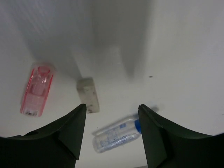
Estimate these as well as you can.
range to the tan eraser at 88,94 from gripper tips (cm) ... 3.6
forward gap from the fingertips along the approach axis to the pink marker at 36,90 (cm) ... 1.6
the pink marker at 36,90 lateral offset from jaws (cm) ... 8.5 left
